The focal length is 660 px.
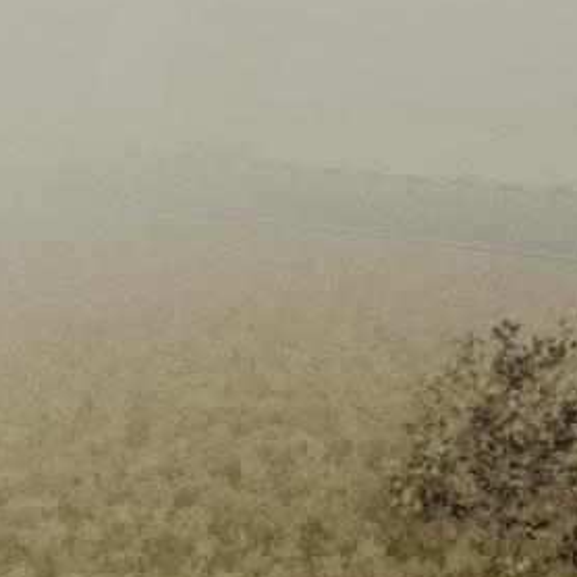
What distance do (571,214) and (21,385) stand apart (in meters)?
22.0

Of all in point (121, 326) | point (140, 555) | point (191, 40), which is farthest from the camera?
point (191, 40)

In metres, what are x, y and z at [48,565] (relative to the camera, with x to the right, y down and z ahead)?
(-3.22, 3.71, 8.64)

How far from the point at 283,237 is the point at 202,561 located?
50.0 ft

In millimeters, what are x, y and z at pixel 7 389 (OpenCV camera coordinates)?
(-5668, 2026, 13021)

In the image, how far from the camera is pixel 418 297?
1803cm

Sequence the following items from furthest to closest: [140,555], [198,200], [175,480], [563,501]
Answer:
[198,200] > [563,501] > [175,480] > [140,555]

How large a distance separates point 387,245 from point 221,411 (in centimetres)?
1226

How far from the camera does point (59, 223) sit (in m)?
25.0

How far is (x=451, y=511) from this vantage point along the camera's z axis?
9795 millimetres

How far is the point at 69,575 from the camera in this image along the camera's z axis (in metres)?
8.36

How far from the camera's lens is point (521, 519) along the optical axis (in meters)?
9.80

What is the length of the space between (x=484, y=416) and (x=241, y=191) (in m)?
22.6

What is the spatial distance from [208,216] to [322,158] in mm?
17821

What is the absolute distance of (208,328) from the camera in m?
15.9

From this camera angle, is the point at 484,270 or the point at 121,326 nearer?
the point at 121,326

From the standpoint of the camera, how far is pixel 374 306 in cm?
1808

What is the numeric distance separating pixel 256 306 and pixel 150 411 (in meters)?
6.10

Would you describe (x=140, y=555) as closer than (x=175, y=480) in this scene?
Yes

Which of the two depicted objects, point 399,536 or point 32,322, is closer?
point 399,536
